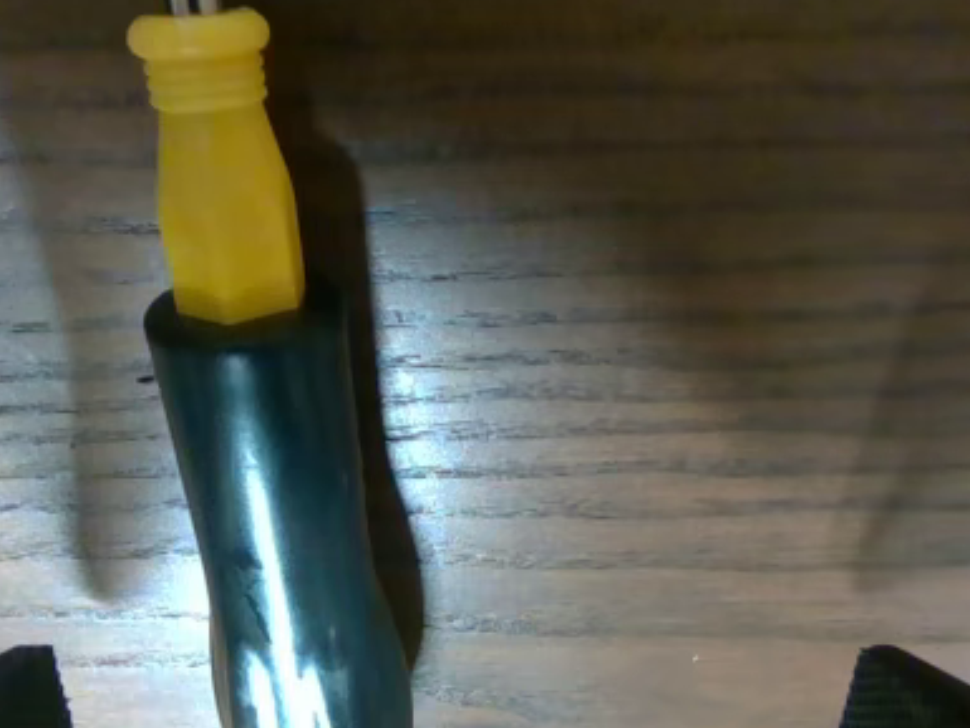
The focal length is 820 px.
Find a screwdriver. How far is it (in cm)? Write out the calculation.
Position in the image: (245, 331)
Opposite edges: (171, 427), (351, 391)
Apparent size = sqrt((351 - 171)**2 + (427 - 391)**2) = 184 px
True size ~ 1.7 cm
Depth = focal length * true size / apparent size = 820 * 1.7 / 184 = 7.6 cm
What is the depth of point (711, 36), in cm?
7.1
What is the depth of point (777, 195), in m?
0.078
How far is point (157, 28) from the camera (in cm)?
6.0
